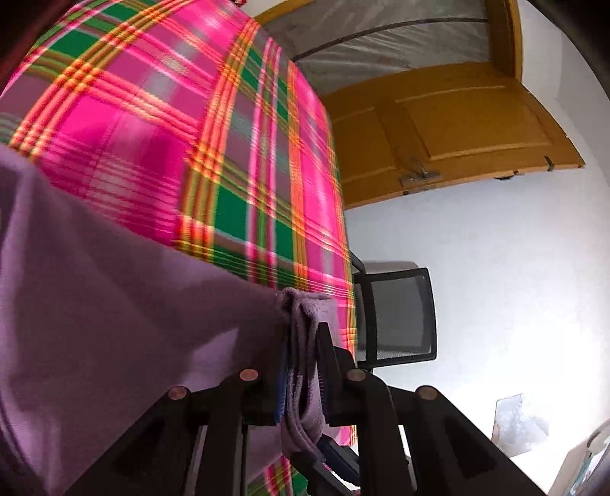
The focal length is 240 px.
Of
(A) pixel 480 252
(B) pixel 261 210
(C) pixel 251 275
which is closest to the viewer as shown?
(C) pixel 251 275

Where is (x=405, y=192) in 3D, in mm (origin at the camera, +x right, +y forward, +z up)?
(448, 911, 326)

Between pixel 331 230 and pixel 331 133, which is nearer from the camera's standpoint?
pixel 331 230

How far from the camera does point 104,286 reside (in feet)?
0.230

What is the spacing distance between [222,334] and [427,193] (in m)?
1.231

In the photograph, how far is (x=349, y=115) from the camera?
1208 mm

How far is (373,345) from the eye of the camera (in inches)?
39.69

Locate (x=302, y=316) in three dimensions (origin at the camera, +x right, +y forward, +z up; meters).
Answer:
(0.000, 0.120, -0.026)

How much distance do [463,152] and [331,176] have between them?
2.802ft

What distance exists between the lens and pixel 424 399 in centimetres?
6.3

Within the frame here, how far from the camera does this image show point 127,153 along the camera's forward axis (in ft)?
0.314

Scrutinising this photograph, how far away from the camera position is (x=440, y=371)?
34.44 inches

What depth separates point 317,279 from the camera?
0.287 m

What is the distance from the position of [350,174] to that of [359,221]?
27.0 centimetres

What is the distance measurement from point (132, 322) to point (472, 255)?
1208 millimetres

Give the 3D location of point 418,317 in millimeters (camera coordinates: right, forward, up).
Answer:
(533, 965, -231)

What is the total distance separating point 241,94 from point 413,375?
3.883 feet

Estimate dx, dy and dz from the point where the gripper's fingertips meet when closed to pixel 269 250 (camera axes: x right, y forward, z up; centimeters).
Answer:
(-3.0, 7.9, 5.0)

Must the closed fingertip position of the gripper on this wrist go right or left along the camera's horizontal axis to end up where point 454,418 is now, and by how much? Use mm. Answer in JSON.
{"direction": "right", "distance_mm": 49}

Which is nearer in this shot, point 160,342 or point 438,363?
point 160,342

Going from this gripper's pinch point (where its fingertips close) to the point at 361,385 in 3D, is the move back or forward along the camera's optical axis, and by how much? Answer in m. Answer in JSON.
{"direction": "back", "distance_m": 0.057}

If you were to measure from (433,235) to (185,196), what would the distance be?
1.145 m

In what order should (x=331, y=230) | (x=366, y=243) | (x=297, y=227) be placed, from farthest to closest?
1. (x=366, y=243)
2. (x=331, y=230)
3. (x=297, y=227)

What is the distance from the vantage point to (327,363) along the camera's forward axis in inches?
3.57

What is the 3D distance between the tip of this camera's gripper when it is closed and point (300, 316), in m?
0.014

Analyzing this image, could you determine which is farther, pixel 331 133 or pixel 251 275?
pixel 331 133

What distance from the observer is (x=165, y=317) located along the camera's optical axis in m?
0.097
